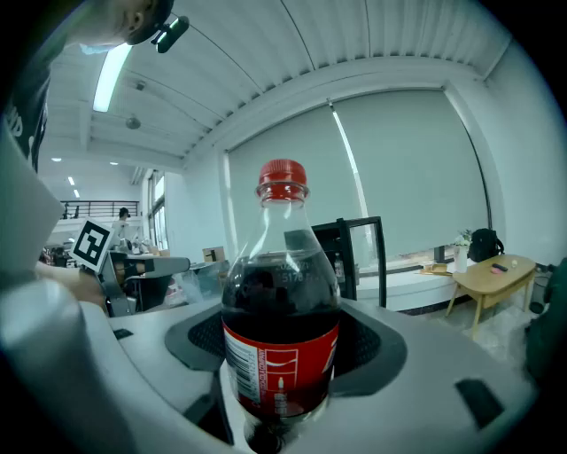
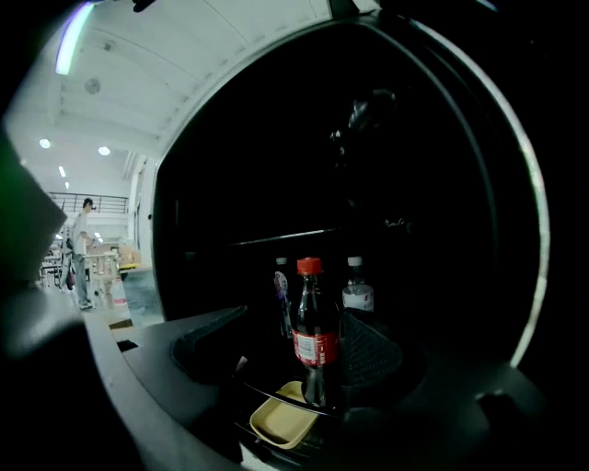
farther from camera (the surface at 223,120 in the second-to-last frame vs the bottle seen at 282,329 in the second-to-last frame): the surface at 223,120 in the second-to-last frame
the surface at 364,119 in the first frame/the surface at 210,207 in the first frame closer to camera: the surface at 364,119 in the first frame
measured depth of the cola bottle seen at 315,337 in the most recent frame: 14 centimetres
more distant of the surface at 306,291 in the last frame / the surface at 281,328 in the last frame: the surface at 281,328 in the last frame
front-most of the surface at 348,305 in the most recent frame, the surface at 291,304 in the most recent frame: the surface at 348,305 in the most recent frame
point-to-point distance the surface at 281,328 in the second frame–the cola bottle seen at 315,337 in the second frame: 28 centimetres
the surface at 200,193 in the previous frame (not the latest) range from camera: 208 centimetres
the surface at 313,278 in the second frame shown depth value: 16 centimetres
